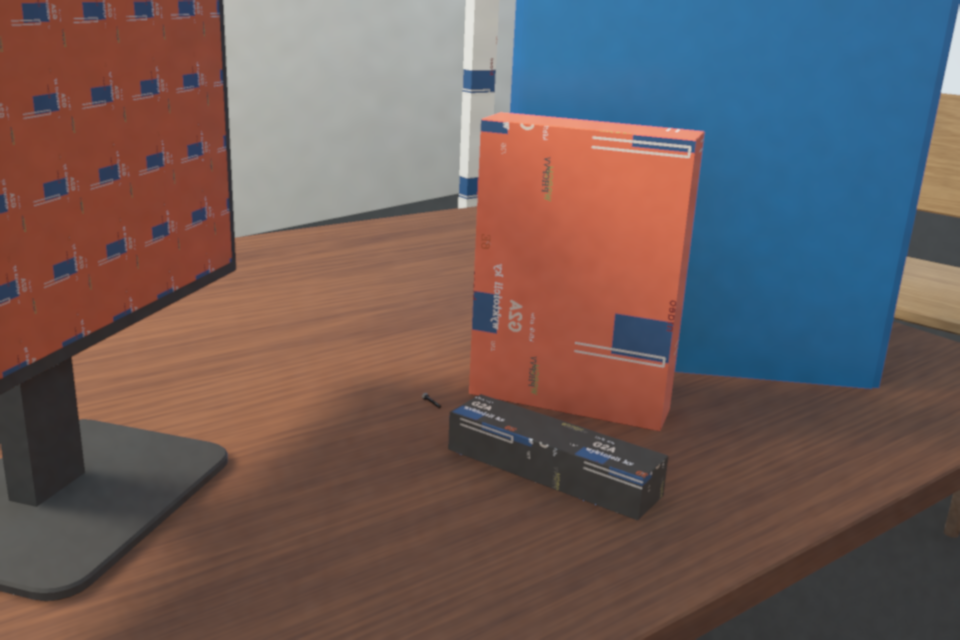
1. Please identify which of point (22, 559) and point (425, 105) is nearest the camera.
It's point (22, 559).
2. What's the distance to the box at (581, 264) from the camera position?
855mm or so.
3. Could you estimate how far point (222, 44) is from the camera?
It's 834mm away.
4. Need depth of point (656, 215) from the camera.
Around 817mm.
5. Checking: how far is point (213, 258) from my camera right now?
Its depth is about 867mm.
